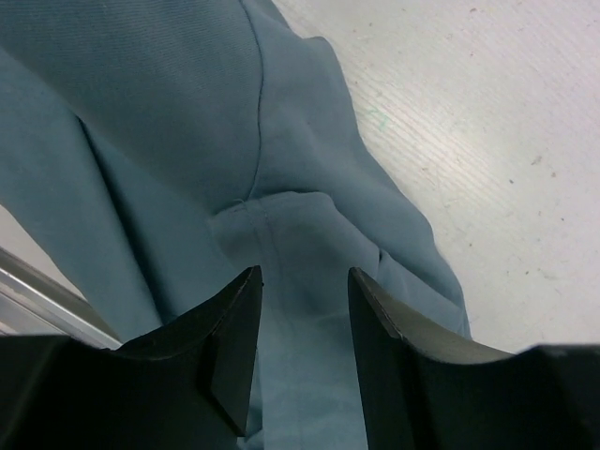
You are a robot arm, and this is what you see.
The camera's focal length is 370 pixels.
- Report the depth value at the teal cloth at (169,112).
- around 12.8 centimeters
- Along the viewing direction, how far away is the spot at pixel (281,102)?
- around 15.1 centimeters
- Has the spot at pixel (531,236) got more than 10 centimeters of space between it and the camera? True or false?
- true
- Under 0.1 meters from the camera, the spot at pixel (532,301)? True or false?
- false
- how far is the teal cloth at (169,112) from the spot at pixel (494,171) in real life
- around 20.2 centimeters
